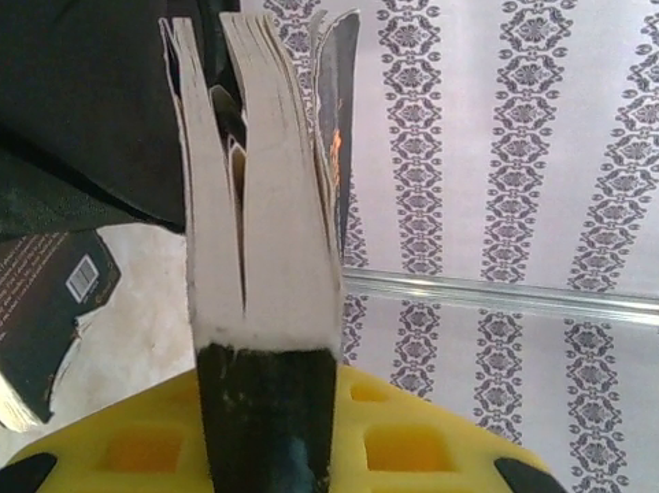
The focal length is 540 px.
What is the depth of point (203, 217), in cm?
6.5
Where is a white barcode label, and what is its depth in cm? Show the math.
Position in the image: (84, 275)
Opposite edges: (71, 294), (93, 264)
Span in the image = sqrt((93 - 71)**2 + (294 - 264)**2) = 37 px
Physical span ~ 2.9 cm
Distance from the camera = focal length * physical span / span in the image = 540 * 2.9 / 37 = 42.3 cm
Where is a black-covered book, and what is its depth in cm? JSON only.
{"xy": [267, 214], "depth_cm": 6.5}
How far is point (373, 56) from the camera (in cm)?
66.4
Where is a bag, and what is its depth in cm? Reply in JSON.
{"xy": [8, 114], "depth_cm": 20.3}
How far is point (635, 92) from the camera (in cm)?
60.3
